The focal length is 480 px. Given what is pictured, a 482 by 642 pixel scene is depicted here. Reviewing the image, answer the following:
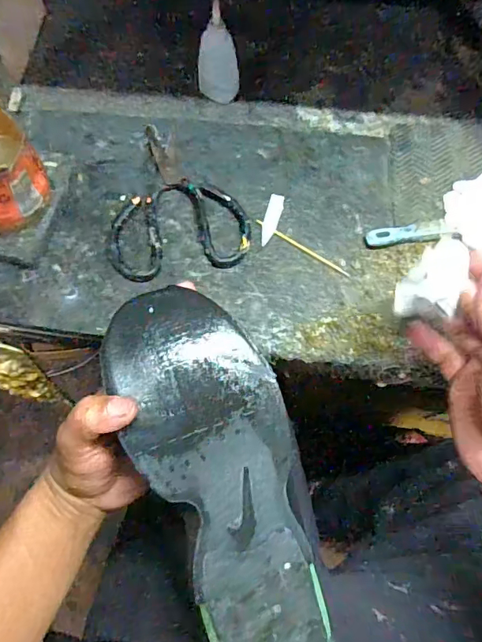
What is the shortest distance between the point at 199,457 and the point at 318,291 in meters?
0.215

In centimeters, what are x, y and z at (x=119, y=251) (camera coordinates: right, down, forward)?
(-11.6, -6.5, 45.2)

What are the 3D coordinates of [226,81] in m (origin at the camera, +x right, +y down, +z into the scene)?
(-0.017, -0.253, 0.521)

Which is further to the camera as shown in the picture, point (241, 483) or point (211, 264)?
point (211, 264)

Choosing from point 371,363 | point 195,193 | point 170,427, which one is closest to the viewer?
point 170,427

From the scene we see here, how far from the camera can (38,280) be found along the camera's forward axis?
439 mm

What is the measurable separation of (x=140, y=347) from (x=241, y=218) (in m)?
0.217

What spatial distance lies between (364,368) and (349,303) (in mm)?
62

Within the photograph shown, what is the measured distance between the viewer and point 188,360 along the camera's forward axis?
0.302 metres

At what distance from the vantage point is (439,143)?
0.500 m

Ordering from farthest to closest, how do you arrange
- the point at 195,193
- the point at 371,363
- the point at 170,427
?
the point at 195,193, the point at 371,363, the point at 170,427

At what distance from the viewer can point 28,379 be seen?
1.713 feet

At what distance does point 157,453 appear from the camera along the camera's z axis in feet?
0.934

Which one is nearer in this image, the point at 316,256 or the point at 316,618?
the point at 316,618

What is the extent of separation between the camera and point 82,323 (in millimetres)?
430

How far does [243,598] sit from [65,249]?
338 millimetres

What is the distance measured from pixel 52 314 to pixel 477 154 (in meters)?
0.438

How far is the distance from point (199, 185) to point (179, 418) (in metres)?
0.274

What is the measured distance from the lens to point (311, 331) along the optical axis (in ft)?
1.405

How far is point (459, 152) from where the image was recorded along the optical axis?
1.619ft

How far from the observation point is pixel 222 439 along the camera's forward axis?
295 millimetres

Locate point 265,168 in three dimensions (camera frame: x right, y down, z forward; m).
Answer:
(0.024, -0.155, 0.496)

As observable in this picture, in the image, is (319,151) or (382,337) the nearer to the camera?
(382,337)
